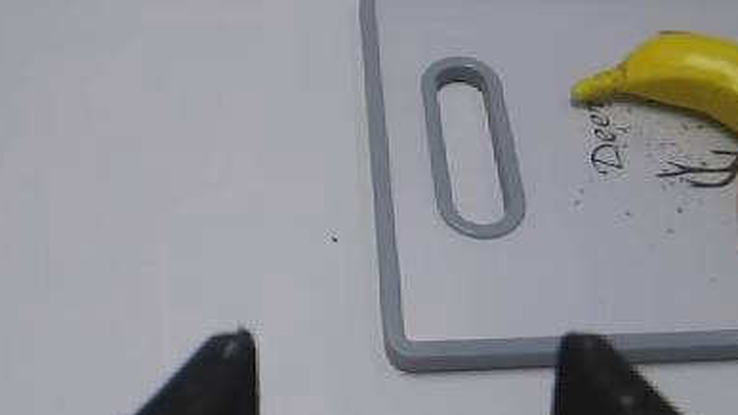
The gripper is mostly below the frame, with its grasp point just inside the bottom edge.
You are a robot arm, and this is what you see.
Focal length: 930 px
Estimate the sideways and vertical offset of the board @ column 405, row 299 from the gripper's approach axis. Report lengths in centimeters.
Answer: right by 0.3 cm, down by 12.4 cm
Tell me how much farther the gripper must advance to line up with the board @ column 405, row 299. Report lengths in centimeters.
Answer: approximately 25.0 cm
